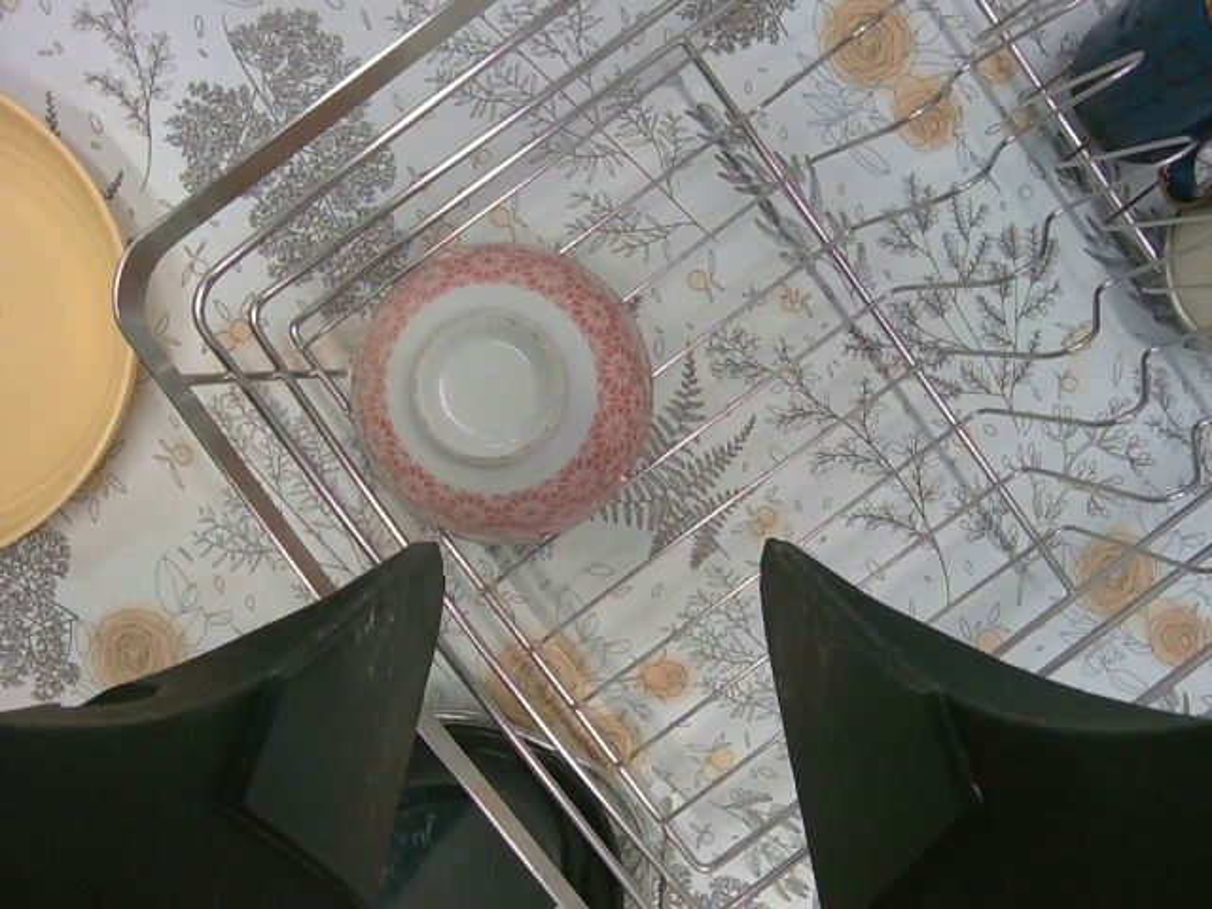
Q: How far does the dark blue mug at pixel (1156,103) sit from the orange plate at pixel (65,355) (cm)? Round it.
A: My estimate is 43 cm.
Q: How far away does the pink-patterned bowl sit from the point where this was shot (cm)? Round it.
A: The pink-patterned bowl sits about 23 cm away.
Q: Compared to 6.3 cm, is the pink-patterned bowl wider?
A: Yes.
